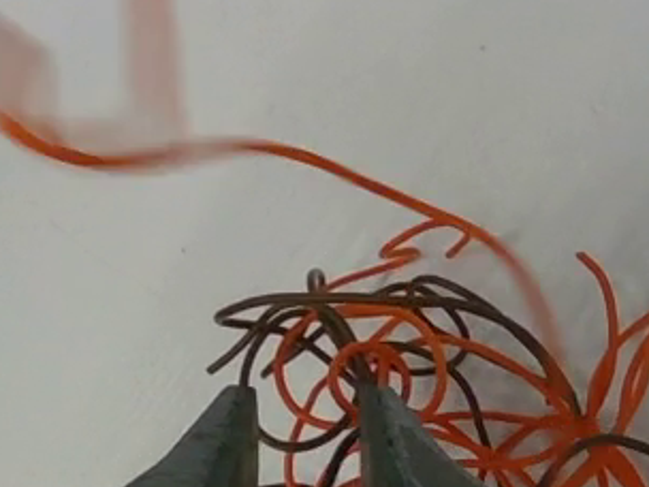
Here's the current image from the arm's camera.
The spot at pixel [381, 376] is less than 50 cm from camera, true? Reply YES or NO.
YES.
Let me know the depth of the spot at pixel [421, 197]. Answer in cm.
22.7 cm or so.
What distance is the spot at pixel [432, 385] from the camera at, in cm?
Looks like 20.9 cm.
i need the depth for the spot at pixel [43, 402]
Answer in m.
It's about 0.265 m away.
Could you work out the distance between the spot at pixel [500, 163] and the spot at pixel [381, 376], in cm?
Roughly 5.8 cm in a straight line.
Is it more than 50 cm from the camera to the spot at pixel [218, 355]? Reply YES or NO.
NO.
